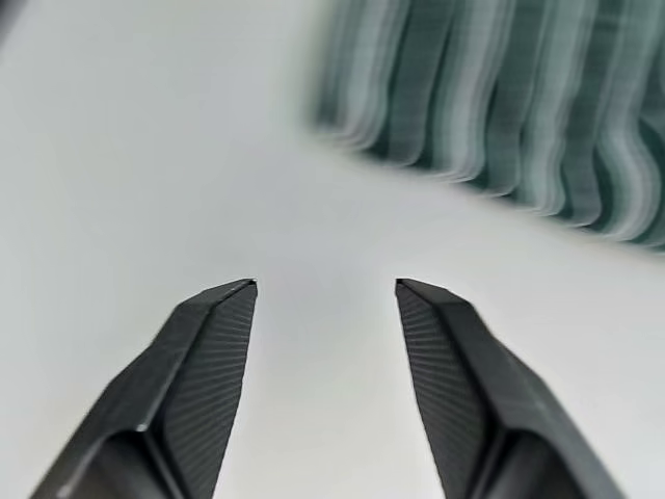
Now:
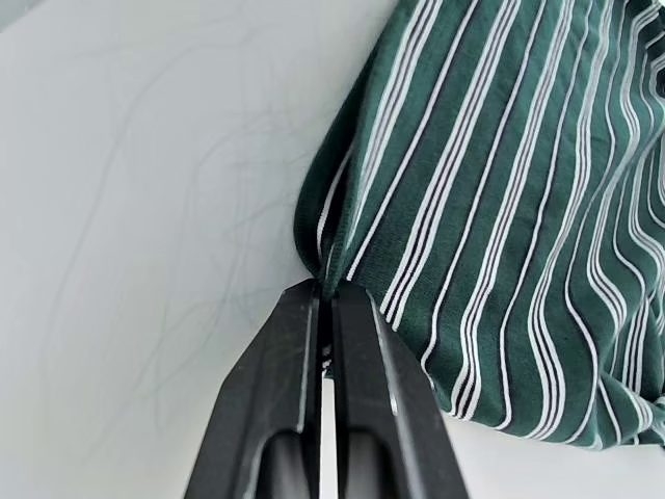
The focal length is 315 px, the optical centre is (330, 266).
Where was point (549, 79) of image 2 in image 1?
out of view
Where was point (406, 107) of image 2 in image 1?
out of view
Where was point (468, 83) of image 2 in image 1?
out of view
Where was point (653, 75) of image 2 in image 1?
out of view
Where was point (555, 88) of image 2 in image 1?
out of view
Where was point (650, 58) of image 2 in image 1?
out of view
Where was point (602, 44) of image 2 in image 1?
out of view
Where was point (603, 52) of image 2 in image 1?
out of view
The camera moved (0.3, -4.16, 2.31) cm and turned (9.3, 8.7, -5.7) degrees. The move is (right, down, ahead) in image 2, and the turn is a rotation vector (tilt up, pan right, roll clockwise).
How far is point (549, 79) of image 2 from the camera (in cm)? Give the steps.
Same point in image 1: out of view, so can't triangulate
Depth by eye ≈ 15.2 cm
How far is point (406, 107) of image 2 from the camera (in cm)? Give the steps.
Same point in image 1: out of view, so can't triangulate
Depth by eye ≈ 11.6 cm
